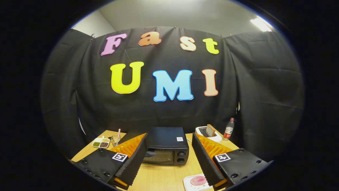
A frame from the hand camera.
1. How far away does the closed oven at pixel (166, 147) sit from the point where this was shot in m?
0.31m
2. In terms of distance from the camera, does the point at (139, 54) exceed the point at (183, 135)?
Yes
3. Which has the larger distance to the camera, the point at (137, 45) or the point at (152, 149)?
The point at (137, 45)
